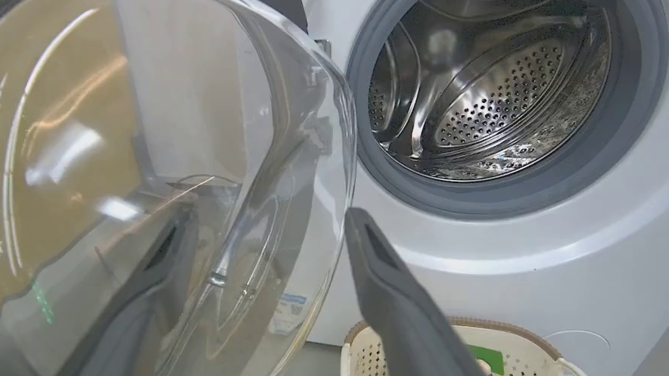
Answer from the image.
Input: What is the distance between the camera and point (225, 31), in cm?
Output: ~19.3 centimeters
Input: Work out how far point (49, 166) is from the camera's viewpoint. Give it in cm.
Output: ~15.6 centimeters
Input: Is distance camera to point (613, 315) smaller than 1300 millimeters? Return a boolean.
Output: True
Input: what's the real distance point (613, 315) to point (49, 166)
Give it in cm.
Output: ~69.8 centimeters
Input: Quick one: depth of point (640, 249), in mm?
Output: ~512 millimeters
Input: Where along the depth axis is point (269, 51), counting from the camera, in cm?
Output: ~20.2 centimeters
